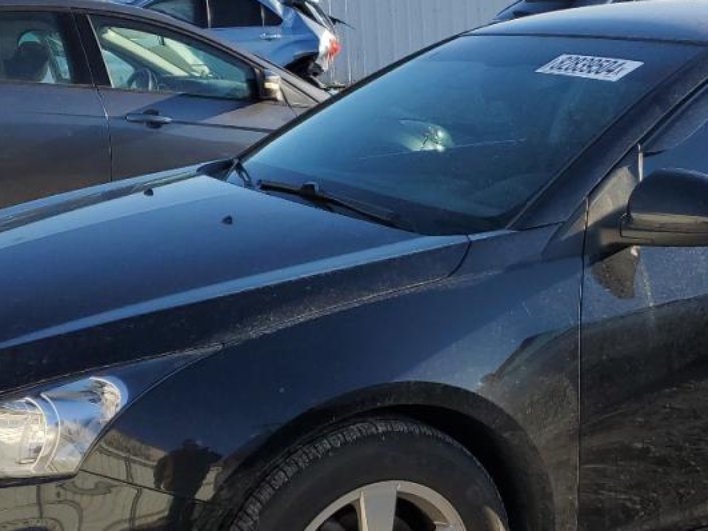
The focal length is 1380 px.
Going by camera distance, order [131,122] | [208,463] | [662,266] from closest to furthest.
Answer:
[208,463] → [662,266] → [131,122]

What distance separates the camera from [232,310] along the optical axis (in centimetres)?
317

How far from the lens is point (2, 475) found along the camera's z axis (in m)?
3.00

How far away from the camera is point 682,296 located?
3.57 metres

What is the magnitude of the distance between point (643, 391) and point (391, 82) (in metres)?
1.58

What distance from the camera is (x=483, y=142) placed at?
392 cm

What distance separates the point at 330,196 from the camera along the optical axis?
3.93 m

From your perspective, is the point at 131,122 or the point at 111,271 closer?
the point at 111,271

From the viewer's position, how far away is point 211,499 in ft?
9.82

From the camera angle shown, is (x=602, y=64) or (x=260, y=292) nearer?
(x=260, y=292)

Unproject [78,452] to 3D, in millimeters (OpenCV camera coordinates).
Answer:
(-582, 400, 2977)

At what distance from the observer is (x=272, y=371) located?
3078mm

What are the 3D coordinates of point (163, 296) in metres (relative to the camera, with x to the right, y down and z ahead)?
(-0.44, 0.08, 3.24)

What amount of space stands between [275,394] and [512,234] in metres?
0.78

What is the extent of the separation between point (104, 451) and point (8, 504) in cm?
23

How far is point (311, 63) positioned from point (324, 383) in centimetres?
1394

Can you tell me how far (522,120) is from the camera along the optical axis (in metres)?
3.93

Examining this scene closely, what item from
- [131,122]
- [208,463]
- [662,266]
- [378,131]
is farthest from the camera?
[131,122]

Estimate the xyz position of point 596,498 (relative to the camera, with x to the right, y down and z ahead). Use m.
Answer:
(0.63, 0.60, 3.51)

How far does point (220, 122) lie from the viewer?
814 centimetres

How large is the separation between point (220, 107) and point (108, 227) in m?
4.45

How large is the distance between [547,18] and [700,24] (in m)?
0.68

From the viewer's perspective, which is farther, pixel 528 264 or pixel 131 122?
pixel 131 122
